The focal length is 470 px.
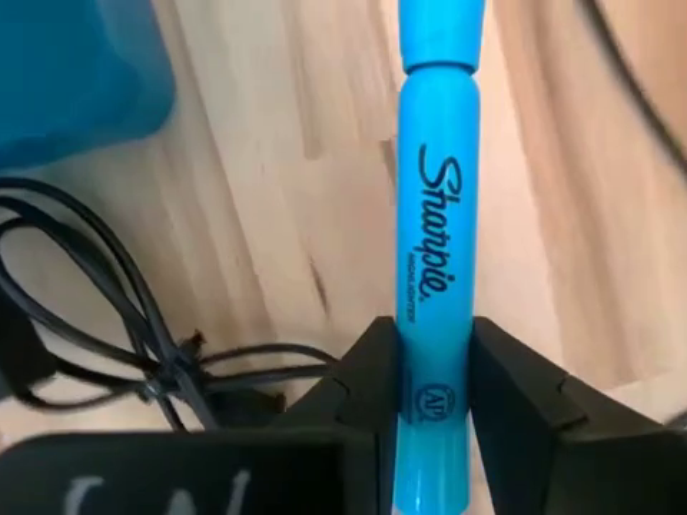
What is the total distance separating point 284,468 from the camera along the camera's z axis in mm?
36

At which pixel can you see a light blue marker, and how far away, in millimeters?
[431,215], 86 millimeters

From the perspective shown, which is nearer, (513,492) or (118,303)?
(513,492)

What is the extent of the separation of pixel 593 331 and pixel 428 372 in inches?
5.17

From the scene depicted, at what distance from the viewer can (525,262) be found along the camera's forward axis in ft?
0.597

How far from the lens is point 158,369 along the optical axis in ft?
0.543

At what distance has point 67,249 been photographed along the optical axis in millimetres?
168

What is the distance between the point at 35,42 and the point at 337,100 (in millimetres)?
92

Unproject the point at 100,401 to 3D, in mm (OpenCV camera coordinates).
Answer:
(-79, 47, 161)

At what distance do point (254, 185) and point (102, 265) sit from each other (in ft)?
0.194

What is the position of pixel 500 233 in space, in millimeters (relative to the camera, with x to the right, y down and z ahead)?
(63, -10, 181)

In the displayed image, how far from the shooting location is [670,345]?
186 millimetres

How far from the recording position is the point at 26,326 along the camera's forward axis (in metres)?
0.166

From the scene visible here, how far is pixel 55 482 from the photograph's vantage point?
38 millimetres

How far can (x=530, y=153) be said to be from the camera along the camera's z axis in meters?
0.176

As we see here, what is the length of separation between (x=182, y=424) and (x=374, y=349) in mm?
116

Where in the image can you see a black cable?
(146, 356)

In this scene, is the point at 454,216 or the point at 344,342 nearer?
the point at 454,216

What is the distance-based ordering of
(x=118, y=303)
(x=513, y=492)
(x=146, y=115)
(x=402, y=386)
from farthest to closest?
(x=118, y=303) > (x=146, y=115) > (x=402, y=386) > (x=513, y=492)
